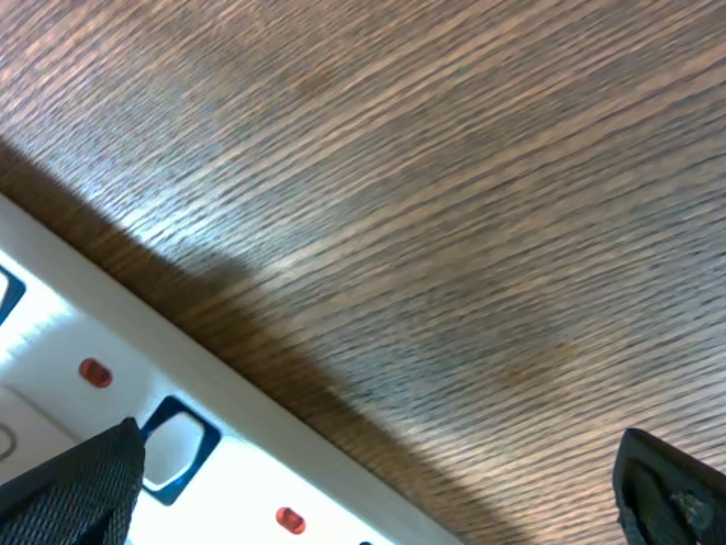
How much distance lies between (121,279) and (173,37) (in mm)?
60

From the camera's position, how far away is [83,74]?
4.64 inches

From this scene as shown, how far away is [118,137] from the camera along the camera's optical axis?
11.9 centimetres

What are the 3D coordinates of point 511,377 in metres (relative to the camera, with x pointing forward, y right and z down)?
(0.114, 0.035, 0.025)

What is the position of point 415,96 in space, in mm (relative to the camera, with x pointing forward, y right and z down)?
(104, 11, -38)

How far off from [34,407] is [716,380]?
15.0 centimetres

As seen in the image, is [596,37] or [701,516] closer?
[701,516]

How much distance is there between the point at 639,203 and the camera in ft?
0.327

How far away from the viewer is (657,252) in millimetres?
101

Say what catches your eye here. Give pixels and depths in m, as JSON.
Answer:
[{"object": "socket", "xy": [38, 380], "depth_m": 0.109}]

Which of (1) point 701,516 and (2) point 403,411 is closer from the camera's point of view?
(1) point 701,516

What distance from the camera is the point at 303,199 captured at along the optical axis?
0.374ft

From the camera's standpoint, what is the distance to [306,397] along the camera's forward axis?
125 millimetres

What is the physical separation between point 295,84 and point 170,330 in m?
0.066

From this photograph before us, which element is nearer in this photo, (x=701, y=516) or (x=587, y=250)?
(x=701, y=516)

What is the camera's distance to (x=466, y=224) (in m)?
0.108

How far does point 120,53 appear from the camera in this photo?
0.377 feet

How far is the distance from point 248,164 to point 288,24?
3.1 cm
